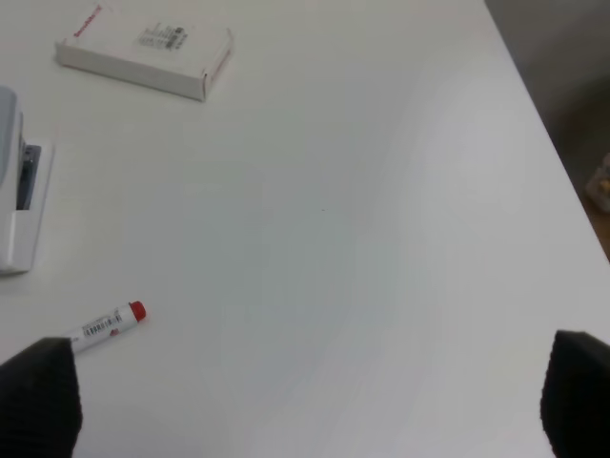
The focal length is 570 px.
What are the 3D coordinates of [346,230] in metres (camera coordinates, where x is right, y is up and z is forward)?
(0.036, 0.002, 0.470)

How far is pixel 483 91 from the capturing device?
0.57 metres

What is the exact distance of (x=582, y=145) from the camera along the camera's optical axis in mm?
1163

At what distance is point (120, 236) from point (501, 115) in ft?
1.20

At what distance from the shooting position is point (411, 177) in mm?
505

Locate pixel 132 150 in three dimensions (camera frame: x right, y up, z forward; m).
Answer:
(-0.151, 0.073, 0.513)

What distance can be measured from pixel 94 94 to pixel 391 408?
15.49 inches

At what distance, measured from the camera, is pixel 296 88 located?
22.32 inches

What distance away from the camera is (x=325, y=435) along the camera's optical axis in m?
0.38

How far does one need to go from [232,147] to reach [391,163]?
0.14 meters

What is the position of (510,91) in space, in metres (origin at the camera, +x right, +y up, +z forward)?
(0.206, 0.141, 0.576)

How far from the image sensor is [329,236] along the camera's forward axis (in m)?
0.47

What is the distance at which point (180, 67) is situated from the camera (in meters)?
0.53

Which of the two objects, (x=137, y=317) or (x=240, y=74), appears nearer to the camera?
(x=137, y=317)

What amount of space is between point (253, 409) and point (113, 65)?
34.5 cm

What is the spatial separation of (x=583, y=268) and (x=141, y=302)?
0.34 metres

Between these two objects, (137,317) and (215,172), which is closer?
(137,317)

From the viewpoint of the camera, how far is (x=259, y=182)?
0.50 meters

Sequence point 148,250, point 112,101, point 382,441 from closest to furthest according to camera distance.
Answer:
1. point 382,441
2. point 148,250
3. point 112,101

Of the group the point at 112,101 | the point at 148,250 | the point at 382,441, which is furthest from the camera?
the point at 112,101

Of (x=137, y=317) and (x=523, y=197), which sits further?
(x=523, y=197)

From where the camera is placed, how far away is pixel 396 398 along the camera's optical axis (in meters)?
0.39

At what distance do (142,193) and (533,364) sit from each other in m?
0.33
